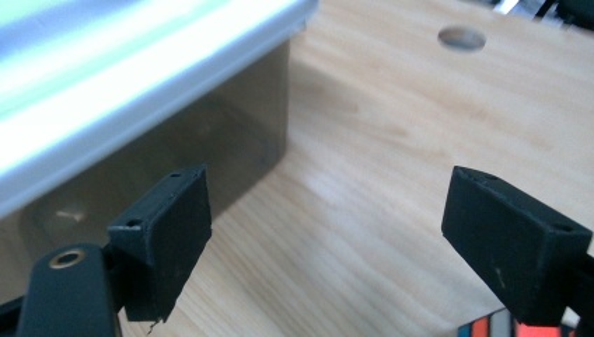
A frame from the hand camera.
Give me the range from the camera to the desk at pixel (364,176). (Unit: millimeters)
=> I'd estimate 237 mm.
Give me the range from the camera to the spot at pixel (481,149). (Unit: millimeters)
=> I'd estimate 246 mm.
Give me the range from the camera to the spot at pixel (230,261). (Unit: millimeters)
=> I'd estimate 203 mm.
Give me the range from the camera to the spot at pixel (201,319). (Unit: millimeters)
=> I'd estimate 183 mm.
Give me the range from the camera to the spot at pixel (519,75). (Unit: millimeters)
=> I'd estimate 296 mm.
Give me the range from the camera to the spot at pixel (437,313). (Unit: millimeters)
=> I'd estimate 177 mm.
